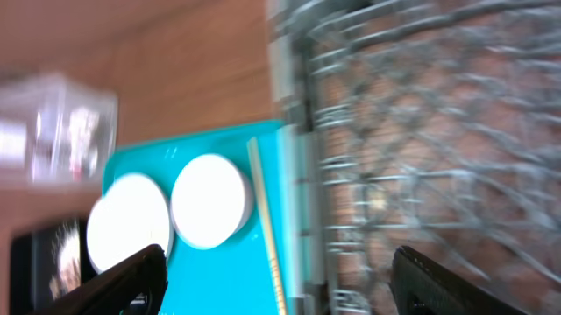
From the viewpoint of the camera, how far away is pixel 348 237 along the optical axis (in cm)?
32.8

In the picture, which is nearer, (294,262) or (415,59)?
(294,262)

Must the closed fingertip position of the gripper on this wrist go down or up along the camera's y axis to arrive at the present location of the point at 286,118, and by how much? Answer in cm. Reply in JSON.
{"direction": "up", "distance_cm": 7.2}

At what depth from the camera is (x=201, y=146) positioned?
0.46 m

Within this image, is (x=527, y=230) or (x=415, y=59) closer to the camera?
(x=527, y=230)

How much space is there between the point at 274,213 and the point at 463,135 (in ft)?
0.77

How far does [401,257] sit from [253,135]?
0.34m

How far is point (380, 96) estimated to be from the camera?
0.33 m

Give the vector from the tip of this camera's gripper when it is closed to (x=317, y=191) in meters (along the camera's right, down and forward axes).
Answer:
(0.044, 0.004, 0.220)

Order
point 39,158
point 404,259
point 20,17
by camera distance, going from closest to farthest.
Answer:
point 404,259
point 39,158
point 20,17

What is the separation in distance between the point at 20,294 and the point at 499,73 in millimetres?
950

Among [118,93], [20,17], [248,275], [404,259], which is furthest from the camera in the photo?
[20,17]

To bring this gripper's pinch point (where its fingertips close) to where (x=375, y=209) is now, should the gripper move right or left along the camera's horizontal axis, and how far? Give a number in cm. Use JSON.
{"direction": "right", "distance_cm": 10.9}

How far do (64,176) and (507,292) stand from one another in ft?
2.29

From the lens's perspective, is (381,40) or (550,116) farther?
(381,40)

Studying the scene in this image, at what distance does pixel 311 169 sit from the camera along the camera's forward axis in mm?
308

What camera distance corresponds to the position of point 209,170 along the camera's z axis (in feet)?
1.27

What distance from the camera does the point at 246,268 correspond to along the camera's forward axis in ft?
1.28

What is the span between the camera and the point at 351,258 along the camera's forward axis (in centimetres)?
32.9

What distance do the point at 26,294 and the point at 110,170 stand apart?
373 mm

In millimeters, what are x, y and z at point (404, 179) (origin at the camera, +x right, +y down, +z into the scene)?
(136, 26, 304)

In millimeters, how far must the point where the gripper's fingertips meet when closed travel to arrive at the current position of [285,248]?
285

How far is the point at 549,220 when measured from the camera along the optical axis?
0.798 ft

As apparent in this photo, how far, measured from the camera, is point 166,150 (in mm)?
490

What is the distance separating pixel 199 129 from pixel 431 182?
1.121 ft

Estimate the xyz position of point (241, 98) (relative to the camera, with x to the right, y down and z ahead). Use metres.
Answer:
(-0.055, -0.088, 0.434)

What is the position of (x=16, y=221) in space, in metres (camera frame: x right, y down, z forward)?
(-0.655, 0.165, 0.706)
